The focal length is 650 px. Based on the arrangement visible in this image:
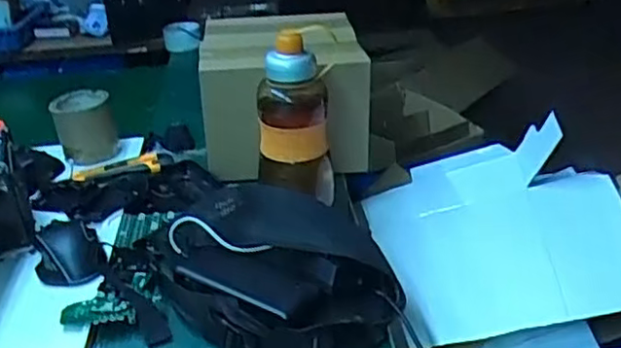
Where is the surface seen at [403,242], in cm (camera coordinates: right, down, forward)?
(13.4, 9.9, 94.3)

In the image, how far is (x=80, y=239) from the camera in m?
0.72

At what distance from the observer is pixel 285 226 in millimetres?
766

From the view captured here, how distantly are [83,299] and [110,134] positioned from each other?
13.56 inches

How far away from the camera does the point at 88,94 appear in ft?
3.17

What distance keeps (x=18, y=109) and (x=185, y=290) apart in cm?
98.0

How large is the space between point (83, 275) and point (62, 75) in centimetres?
89.9

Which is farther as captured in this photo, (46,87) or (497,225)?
(46,87)

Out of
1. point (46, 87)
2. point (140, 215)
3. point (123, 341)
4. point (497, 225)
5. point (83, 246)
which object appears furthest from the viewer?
point (46, 87)

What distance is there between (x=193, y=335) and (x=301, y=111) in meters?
0.28

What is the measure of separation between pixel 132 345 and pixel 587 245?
0.63 meters

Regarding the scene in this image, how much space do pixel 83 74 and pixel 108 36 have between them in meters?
0.10

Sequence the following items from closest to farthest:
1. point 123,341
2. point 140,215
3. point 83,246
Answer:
point 123,341 → point 83,246 → point 140,215

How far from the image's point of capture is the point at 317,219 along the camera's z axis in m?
0.74

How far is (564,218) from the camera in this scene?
918mm

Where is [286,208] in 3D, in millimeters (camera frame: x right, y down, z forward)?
(-28, 40, 767)

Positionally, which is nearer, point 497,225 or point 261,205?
point 261,205

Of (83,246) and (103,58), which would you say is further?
(103,58)

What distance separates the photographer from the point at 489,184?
0.94 meters

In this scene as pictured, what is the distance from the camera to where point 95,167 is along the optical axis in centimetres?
90.7

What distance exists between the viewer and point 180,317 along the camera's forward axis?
0.66 m

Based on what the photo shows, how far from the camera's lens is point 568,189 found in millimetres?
908

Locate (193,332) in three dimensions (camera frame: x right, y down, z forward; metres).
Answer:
(-0.117, 0.159, 0.652)
